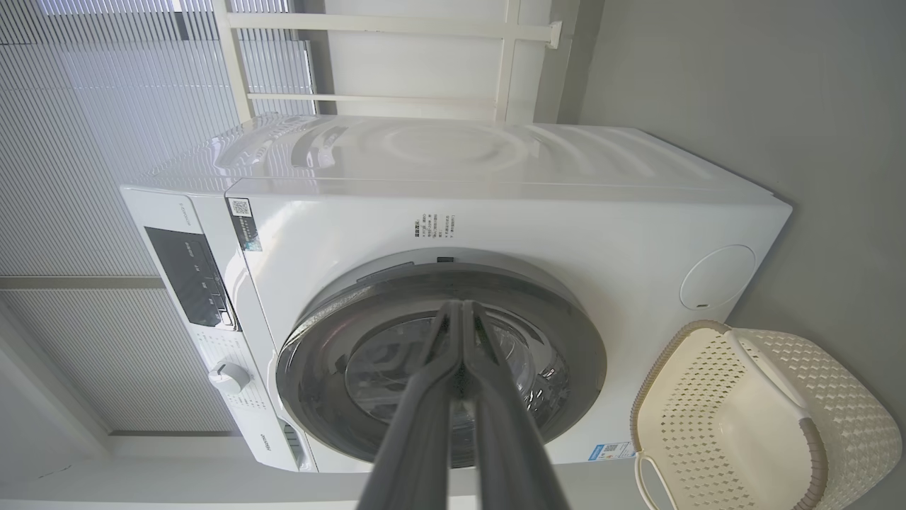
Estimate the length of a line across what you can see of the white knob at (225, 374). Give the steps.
Actual size ≈ 5.4 cm
Edges: (216, 365), (241, 390)
Size in the image = sqrt((241 - 216)^2 + (390 - 365)^2) = 35 px
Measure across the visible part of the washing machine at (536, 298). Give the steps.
Actual size ≈ 79.5 cm
Edges: (168, 290), (735, 303)
Size in the image = sqrt((735 - 168)^2 + (303 - 290)^2) = 567 px
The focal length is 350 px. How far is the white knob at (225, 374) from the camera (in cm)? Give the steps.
Depth = focal length * actual size / size in the image = 350 * 5.4 / 35 = 54.0 cm
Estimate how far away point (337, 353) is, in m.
0.500
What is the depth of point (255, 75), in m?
1.130
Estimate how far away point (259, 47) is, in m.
1.110
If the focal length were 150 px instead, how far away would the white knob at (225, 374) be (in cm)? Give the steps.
Depth = focal length * actual size / size in the image = 150 * 5.4 / 35 = 23.1 cm
